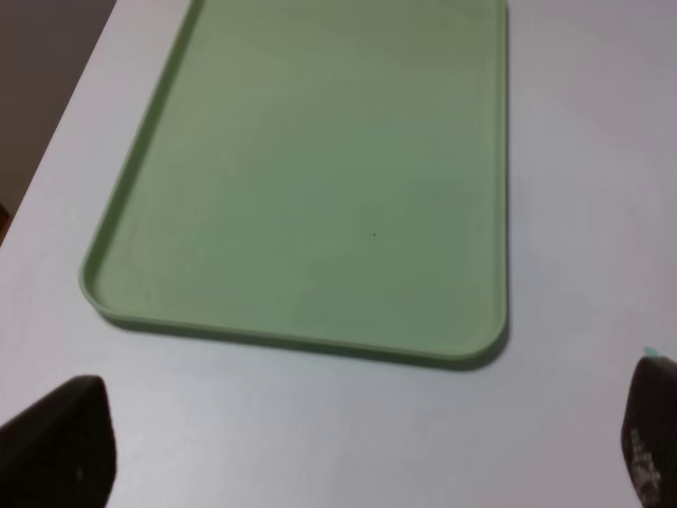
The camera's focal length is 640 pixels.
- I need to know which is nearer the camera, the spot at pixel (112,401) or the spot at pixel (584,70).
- The spot at pixel (112,401)
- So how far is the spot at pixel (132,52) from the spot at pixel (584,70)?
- 37.8 cm
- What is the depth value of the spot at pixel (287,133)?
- 49.3 cm
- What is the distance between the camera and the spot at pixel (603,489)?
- 34.4 cm
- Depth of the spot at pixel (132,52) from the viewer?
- 55.2 cm
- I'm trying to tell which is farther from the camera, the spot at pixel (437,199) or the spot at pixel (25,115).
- The spot at pixel (25,115)
